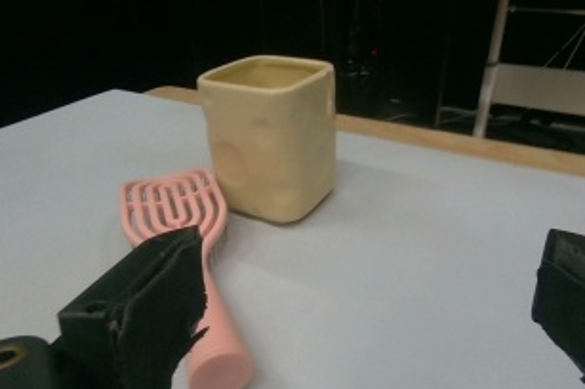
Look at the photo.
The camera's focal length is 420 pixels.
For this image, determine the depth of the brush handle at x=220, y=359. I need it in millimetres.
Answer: The depth is 191 millimetres.
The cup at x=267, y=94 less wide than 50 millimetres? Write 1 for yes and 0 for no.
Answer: 0
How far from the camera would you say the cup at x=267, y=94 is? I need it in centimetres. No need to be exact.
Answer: Its depth is about 27 centimetres.
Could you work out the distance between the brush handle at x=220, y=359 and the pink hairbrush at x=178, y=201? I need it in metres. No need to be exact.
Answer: It's about 0.16 metres.
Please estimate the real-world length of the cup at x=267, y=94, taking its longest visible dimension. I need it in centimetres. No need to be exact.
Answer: 14 centimetres end to end.
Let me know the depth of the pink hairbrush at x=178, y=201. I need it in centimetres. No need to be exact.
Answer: The camera is 31 centimetres from the pink hairbrush at x=178, y=201.
